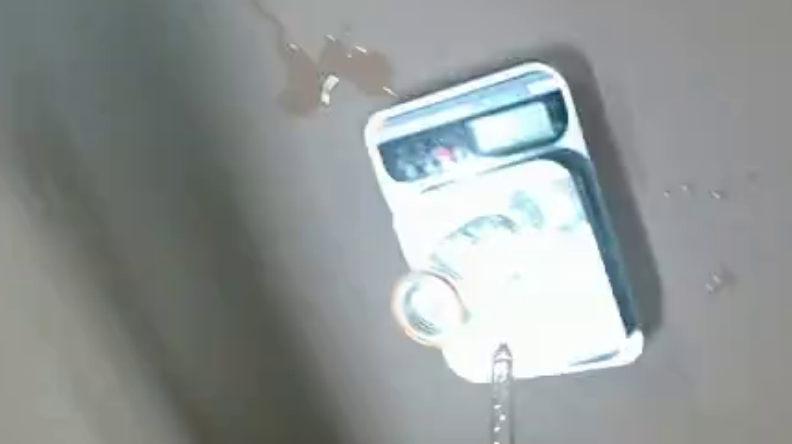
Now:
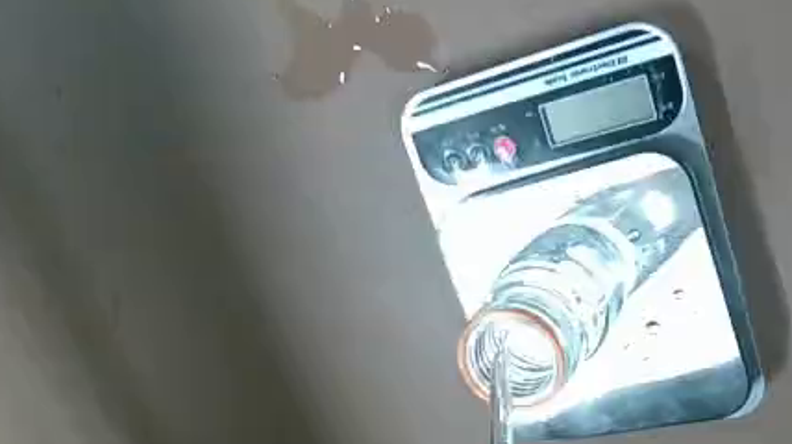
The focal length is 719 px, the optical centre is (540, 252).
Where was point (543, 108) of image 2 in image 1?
[471, 126]
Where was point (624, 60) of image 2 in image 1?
[527, 91]
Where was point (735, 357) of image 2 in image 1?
[617, 317]
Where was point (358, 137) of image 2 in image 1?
[336, 146]
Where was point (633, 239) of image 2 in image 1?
[537, 226]
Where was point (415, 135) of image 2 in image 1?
[379, 146]
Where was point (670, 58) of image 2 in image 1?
[559, 91]
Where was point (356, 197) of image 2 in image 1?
[336, 192]
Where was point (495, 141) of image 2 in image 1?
[436, 151]
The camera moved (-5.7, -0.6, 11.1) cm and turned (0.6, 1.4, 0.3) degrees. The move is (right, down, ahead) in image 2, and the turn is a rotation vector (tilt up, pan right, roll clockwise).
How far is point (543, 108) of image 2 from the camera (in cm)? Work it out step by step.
Same point in image 1: (471, 126)
Lens distortion: small
Without the rotation = (471, 126) rotated by (-0.6, -1.4, -0.3) degrees = (453, 134)
Disparity in x = 453 - 543 = -90 px
Pixels from centre = 453 - 540 = -87 px
Depth = (focal length * move right - pixels from centre * move ahead) / disparity = (719 * (-5.7) - (-87) * 11.1) / (-90) = (-4098.3 - (-965.7)) / (-90) = -3132.6 / (-90) = 34.8 cm
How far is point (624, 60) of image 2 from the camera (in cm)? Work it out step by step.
Same point in image 1: (527, 91)
Lens distortion: small
Without the rotation = (527, 91) rotated by (-0.6, -1.4, -0.3) degrees = (509, 99)
Disparity in x = 509 - 624 = -115 px
Pixels from centre = 509 - 540 = -31 px
Depth = (focal length * move right - pixels from centre * move ahead) / disparity = (719 * (-5.7) - (-31) * 11.1) / (-115) = (-4098.3 - (-344.1)) / (-115) = -3754.2 / (-115) = 32.6 cm
